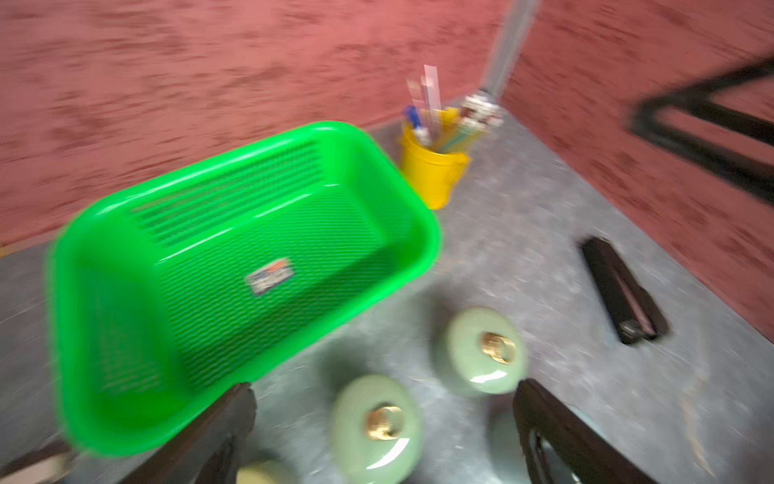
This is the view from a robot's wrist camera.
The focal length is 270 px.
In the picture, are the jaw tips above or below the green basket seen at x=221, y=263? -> below
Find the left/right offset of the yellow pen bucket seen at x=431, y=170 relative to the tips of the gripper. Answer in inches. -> right 2.7in
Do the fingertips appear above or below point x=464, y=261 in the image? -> below
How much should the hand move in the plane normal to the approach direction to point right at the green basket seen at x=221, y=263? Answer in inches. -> left 9.0in, down 4.4in
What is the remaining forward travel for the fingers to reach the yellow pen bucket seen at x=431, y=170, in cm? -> 33.0cm
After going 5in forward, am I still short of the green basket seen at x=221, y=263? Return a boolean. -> true
